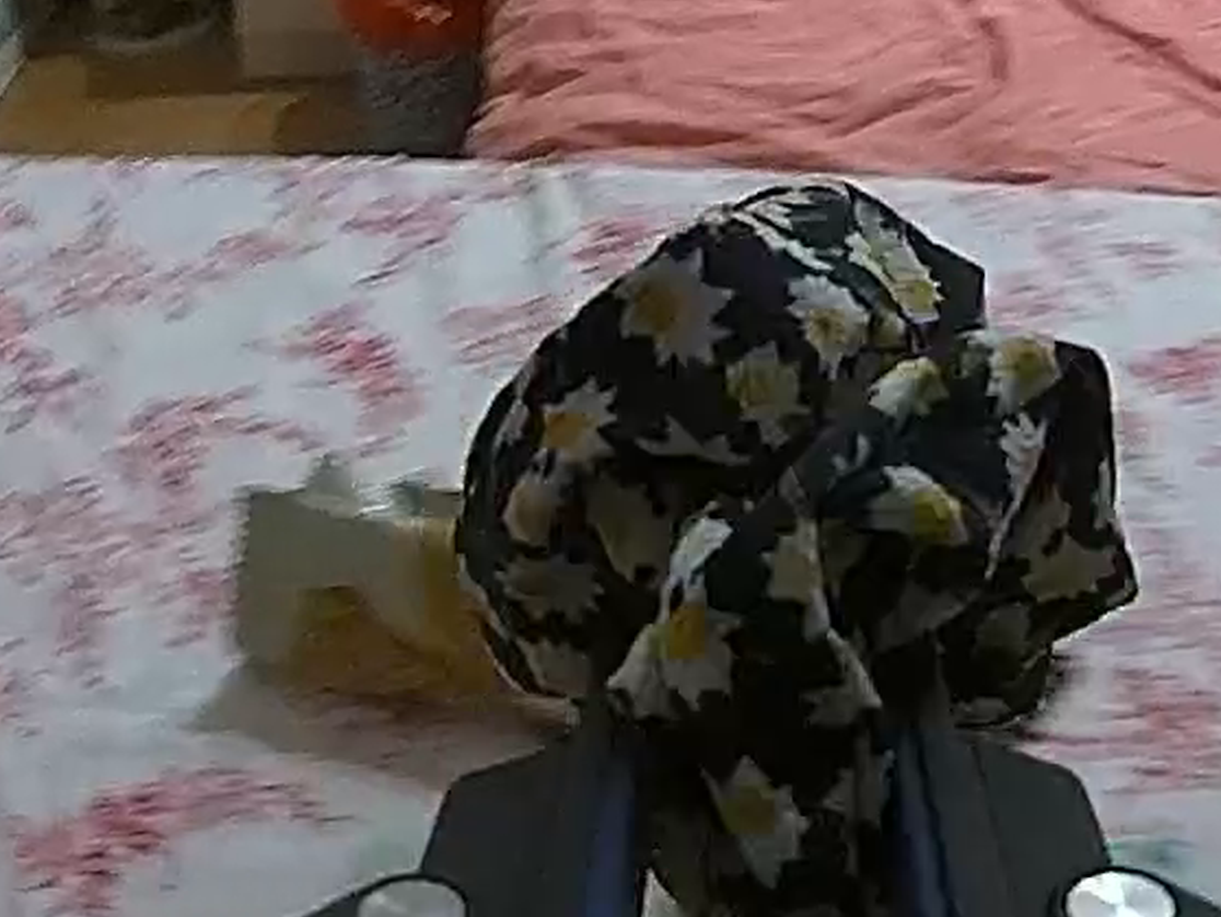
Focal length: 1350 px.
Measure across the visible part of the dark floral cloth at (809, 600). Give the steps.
True span: about 5.7 cm
Edges: (504, 394), (988, 721)
Apparent span = sqrt((988 - 504)^2 + (721 - 394)^2) = 584 px
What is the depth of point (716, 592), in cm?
10.4
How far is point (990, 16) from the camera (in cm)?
136.0
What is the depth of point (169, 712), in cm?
27.7
